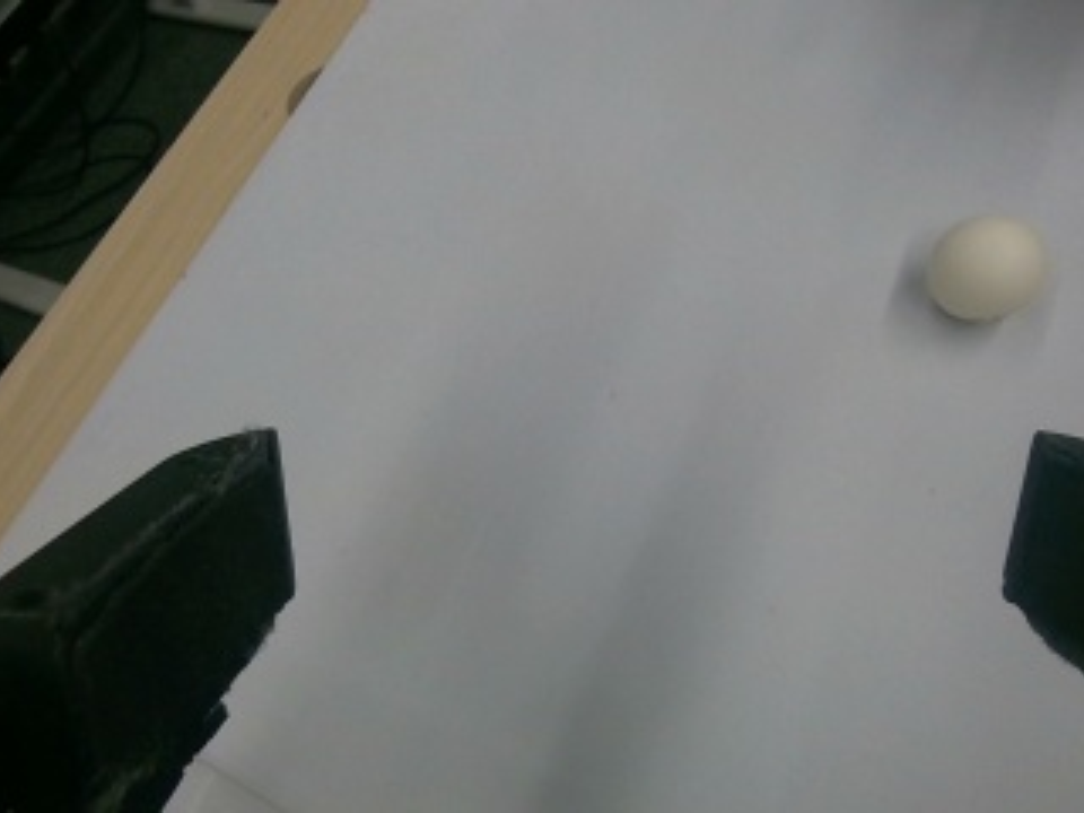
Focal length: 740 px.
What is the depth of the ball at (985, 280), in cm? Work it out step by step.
Physical size ~ 3.6 cm
Opposite edges: (985, 218), (985, 320)
Apparent size = 320 - 218 = 102 px
Depth = focal length * physical size / apparent size = 740 * 3.6 / 102 = 26.1 cm
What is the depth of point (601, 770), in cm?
24.7
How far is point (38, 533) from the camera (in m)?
0.331
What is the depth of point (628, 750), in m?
0.248
